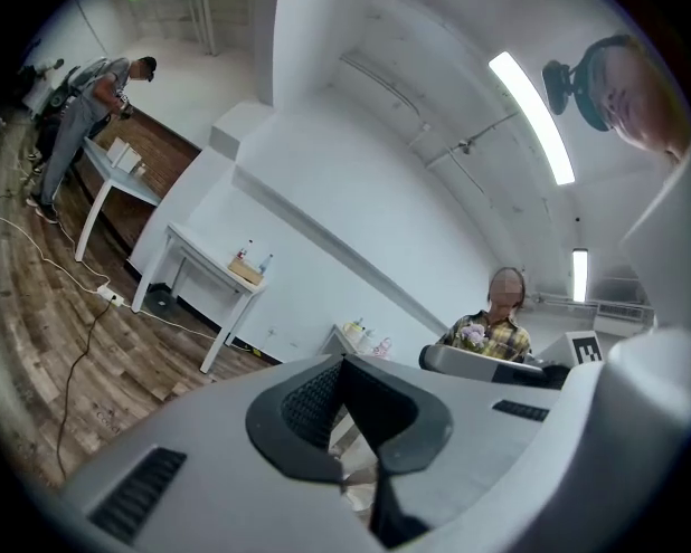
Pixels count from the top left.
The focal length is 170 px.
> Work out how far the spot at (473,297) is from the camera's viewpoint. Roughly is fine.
2.3 m
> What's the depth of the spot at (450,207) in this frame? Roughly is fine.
2.0 m
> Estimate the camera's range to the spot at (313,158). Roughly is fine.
1.5 m
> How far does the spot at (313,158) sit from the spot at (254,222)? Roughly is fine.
0.9 m
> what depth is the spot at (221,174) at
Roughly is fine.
1.2 m
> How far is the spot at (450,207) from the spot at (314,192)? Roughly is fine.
1.8 m
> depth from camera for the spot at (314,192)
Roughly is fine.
1.5 m
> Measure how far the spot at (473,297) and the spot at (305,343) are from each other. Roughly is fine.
2.5 m
